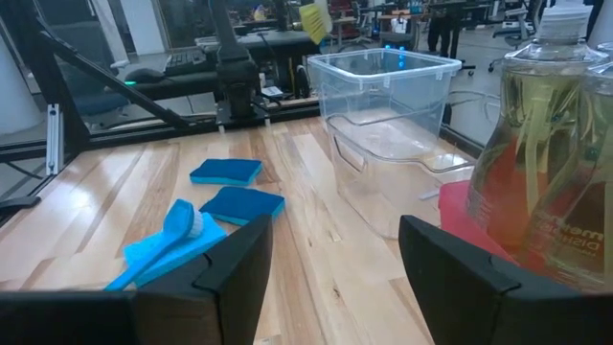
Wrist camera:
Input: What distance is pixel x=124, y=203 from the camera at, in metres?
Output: Looks like 0.478 metres.
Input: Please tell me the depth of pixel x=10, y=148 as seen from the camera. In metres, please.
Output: Close to 0.676 metres.
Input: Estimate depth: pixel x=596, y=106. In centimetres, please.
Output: About 19.4 centimetres from the camera.
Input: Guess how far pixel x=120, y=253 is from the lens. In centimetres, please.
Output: 37.8 centimetres.
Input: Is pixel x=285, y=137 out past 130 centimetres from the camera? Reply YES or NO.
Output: NO
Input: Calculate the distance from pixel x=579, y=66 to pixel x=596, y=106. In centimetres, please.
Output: Just about 3.6 centimetres.
